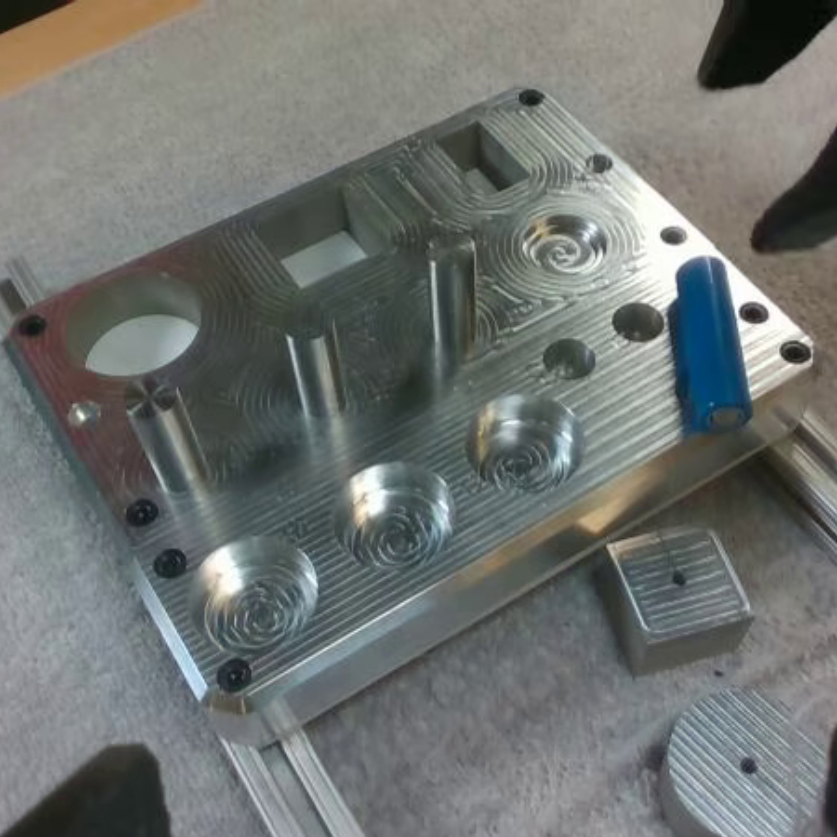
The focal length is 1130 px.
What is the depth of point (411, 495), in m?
0.38
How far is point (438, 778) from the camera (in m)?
0.38
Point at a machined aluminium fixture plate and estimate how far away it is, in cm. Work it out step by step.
Pixel: (417, 408)
Endpoints: (113, 524), (681, 217)
Apparent span = sqrt((681 - 113)^2 + (524 - 217)^2) = 646 px
Physical span: about 24.0 cm
Distance from the camera = focal length * physical span / apparent span = 1130 * 24.0 / 646 = 42.0 cm
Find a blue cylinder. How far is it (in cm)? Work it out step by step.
Pixel: (707, 348)
Endpoints: (673, 351), (739, 339)
Apparent span = sqrt((739 - 673)^2 + (351 - 339)^2) = 67 px
Physical span: about 2.3 cm
Distance from the camera = focal length * physical span / apparent span = 1130 * 2.3 / 67 = 38.8 cm
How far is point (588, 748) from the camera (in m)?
0.39
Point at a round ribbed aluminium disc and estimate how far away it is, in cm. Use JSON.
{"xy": [741, 767], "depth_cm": 35.4}
